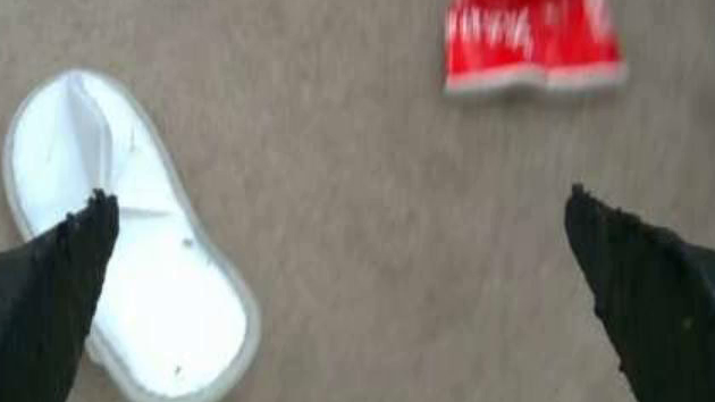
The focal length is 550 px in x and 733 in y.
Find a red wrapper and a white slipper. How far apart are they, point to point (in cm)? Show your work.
Red wrapper: at (533, 23), depth ~ 46.8 cm
White slipper: at (142, 261), depth ~ 34.6 cm
Gap in the image plane ~ 33.2 cm
Depth gap = 46.8 - 34.6 = 12.2 cm
Straight-line distance = sqrt(gap in the image plane**2 + depth gap**2) = sqrt(33.2**2 + 12.2**2) = 35.4 cm
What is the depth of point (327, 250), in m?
0.41
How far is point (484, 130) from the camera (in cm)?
46.0
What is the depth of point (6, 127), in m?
0.44
